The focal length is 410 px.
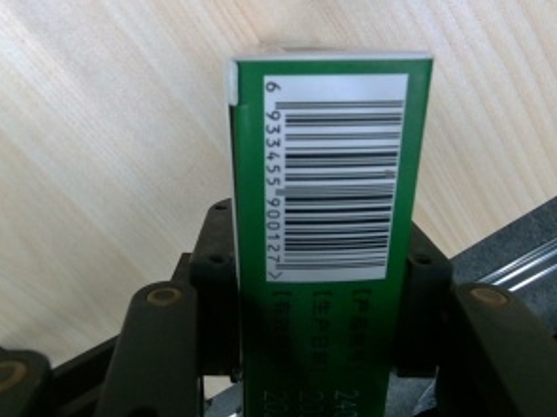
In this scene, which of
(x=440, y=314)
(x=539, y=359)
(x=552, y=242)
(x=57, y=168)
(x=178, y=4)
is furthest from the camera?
(x=552, y=242)

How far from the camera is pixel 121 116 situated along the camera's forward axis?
0.657 ft

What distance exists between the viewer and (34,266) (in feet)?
0.757

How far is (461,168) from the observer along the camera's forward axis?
0.727 ft

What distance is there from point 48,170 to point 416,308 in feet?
0.656

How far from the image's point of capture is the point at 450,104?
20.8cm

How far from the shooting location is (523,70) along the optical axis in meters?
0.203

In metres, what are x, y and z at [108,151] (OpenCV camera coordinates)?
(-0.087, -0.029, 0.207)

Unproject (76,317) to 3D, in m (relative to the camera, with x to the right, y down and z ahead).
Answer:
(-0.123, 0.067, 0.246)

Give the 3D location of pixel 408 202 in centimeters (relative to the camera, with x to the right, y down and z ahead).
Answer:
(2.2, -0.1, 7.0)

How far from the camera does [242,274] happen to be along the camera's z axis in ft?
0.238

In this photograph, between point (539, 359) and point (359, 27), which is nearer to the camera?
point (539, 359)

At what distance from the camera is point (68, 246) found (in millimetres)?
227

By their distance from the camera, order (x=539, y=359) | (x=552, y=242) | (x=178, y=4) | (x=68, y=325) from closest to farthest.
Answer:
1. (x=539, y=359)
2. (x=178, y=4)
3. (x=68, y=325)
4. (x=552, y=242)

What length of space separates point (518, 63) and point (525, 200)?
0.251 feet

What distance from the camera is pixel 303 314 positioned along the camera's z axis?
76 millimetres

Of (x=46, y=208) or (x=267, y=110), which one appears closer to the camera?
(x=267, y=110)

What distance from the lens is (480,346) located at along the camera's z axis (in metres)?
0.061

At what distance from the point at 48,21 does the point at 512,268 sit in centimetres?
111.9

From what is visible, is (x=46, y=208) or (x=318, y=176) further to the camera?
(x=46, y=208)

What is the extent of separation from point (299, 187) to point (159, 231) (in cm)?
17.5

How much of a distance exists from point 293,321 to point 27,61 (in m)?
0.188

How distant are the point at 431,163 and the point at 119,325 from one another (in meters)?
0.205
